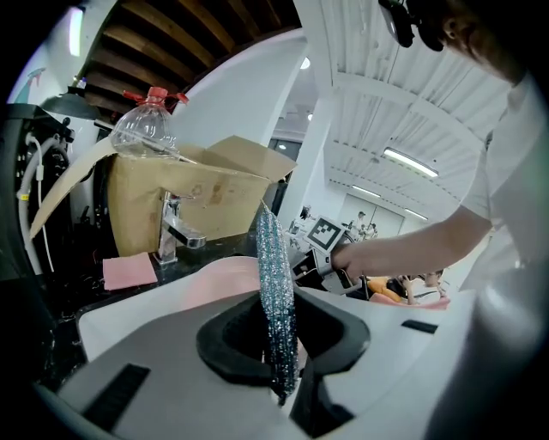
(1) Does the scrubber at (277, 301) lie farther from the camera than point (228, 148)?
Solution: No.
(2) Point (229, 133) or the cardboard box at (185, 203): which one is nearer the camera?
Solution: The cardboard box at (185, 203).
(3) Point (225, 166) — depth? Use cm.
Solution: 69.4 cm.
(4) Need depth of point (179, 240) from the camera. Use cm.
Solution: 19.4 cm.
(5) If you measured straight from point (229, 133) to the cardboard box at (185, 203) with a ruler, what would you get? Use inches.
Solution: 35.8 in.
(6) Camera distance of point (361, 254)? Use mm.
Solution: 218 mm.
